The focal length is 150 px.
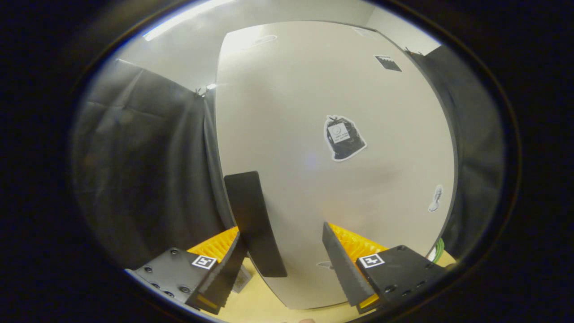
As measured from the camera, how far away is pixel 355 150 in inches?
5.80

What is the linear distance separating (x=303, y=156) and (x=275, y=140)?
36 mm

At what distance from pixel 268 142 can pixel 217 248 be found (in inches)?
5.06

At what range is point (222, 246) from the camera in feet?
0.306

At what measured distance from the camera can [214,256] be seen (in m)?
0.076

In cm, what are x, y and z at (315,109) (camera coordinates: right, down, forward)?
(2.7, -7.3, 15.0)

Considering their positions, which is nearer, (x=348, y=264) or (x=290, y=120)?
(x=348, y=264)

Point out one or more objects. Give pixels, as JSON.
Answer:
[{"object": "closed white shoe cabinet door", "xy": [314, 134]}]

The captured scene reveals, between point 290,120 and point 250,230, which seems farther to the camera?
point 290,120

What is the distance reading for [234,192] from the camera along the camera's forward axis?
115mm

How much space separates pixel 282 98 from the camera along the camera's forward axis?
0.153 metres

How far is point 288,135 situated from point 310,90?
0.228ft

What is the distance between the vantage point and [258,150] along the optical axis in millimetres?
156

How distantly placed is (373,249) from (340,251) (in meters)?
0.027

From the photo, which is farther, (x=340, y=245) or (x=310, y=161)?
(x=310, y=161)

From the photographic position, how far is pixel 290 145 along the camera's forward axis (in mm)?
153

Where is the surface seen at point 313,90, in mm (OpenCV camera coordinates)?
(27, -103, 150)

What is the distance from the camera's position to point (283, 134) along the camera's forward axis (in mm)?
154
